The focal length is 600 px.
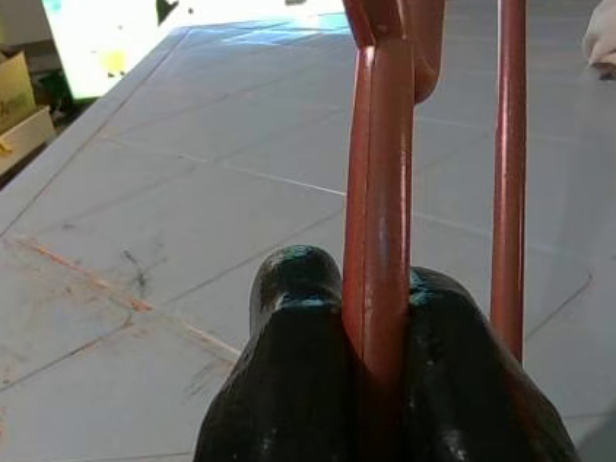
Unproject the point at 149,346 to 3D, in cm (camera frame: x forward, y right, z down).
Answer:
(20.1, -5.4, 3.9)

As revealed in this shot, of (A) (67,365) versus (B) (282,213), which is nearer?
(A) (67,365)

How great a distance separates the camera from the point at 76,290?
24.2cm

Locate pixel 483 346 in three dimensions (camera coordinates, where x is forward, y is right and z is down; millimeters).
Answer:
(65, 20, 13)

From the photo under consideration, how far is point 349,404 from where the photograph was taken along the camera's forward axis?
62 millimetres

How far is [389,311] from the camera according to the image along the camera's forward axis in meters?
0.070

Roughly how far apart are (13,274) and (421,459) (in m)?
0.247

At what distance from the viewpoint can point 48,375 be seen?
19.3 centimetres

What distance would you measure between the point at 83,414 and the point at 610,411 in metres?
0.145

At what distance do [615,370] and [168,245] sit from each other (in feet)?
0.612

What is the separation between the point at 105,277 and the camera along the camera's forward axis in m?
0.249

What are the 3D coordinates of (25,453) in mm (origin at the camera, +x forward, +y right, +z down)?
(162, -78, 62)

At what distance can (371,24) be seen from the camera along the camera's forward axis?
0.082 metres

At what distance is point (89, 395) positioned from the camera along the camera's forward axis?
18.1 centimetres

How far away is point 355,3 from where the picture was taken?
3.17 inches

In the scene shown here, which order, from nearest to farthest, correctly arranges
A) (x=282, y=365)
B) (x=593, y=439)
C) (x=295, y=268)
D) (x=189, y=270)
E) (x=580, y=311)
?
(x=282, y=365) → (x=295, y=268) → (x=593, y=439) → (x=580, y=311) → (x=189, y=270)

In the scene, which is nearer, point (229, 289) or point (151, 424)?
point (151, 424)

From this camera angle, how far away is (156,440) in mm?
160

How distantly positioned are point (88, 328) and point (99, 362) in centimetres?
2.4

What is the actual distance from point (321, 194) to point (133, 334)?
0.122 metres

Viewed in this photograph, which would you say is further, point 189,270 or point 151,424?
point 189,270

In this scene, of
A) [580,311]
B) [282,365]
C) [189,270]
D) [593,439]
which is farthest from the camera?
[189,270]

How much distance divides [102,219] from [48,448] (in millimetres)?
162
